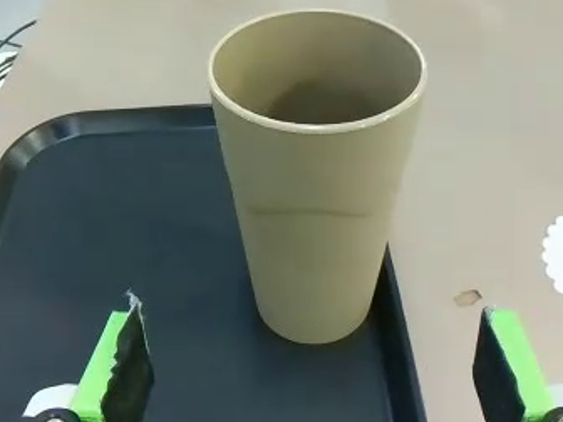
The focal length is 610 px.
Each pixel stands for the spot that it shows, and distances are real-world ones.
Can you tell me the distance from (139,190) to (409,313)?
0.647ft

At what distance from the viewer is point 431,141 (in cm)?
44.0

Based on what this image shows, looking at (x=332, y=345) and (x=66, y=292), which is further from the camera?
(x=66, y=292)

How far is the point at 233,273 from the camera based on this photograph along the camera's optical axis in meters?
0.359

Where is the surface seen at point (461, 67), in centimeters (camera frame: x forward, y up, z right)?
(50.8, 12.4, 15.9)

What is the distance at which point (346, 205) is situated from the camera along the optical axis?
0.760ft

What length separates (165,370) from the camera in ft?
1.032

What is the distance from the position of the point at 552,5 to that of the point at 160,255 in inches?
19.62

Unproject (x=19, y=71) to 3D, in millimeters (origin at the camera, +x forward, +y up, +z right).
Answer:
(522, 126, -246)

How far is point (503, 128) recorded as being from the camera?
17.70 inches

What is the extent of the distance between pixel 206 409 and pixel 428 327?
129mm

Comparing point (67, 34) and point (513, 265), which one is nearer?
point (513, 265)

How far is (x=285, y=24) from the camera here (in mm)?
255

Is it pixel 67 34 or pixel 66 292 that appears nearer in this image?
pixel 66 292

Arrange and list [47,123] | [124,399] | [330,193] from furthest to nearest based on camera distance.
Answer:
[47,123] → [330,193] → [124,399]

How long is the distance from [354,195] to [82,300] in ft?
0.645

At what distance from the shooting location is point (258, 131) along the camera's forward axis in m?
0.207

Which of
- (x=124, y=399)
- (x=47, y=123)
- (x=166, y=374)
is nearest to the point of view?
(x=124, y=399)

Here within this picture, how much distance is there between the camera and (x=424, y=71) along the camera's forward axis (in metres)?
0.222

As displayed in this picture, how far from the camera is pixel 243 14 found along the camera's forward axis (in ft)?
1.909

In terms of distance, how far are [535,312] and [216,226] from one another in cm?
20.3

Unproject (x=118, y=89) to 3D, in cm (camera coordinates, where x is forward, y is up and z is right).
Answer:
(49.5, 10.1, -13.9)

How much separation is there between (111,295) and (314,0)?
1.266 ft
